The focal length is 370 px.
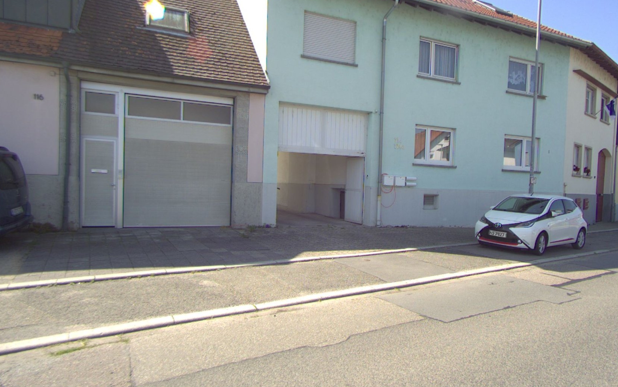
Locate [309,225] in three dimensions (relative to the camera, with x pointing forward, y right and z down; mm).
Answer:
(10681, 13, 900)

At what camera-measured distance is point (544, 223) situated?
30.6 ft

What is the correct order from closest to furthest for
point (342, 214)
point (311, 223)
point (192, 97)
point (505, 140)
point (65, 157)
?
point (65, 157), point (192, 97), point (311, 223), point (342, 214), point (505, 140)

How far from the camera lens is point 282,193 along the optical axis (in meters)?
18.0

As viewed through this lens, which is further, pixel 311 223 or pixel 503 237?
pixel 311 223

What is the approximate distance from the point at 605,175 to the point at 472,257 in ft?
57.6

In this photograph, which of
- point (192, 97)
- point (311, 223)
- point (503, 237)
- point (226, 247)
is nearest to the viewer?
point (226, 247)

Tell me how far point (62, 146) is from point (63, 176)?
2.25 feet

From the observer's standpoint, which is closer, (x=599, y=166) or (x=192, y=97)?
(x=192, y=97)

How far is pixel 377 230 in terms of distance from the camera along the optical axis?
35.3 ft

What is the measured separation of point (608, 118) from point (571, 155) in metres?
5.41

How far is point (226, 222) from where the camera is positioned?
10.6 m

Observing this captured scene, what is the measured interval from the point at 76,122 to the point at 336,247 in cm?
704

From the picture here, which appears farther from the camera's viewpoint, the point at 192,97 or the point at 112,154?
the point at 192,97

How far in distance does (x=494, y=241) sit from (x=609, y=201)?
16.1 m

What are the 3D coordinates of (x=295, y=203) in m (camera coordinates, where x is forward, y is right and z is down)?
(15.90, -0.59, 0.41)

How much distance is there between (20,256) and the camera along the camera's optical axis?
244 inches

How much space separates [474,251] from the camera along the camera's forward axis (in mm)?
8690

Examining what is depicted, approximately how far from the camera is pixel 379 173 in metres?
12.1

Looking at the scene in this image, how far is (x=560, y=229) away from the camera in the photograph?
9884mm

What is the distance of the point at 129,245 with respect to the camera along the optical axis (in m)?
7.23

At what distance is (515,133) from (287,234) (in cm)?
1056

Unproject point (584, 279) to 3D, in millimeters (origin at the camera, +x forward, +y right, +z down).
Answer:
(6611, 4975, 1488)
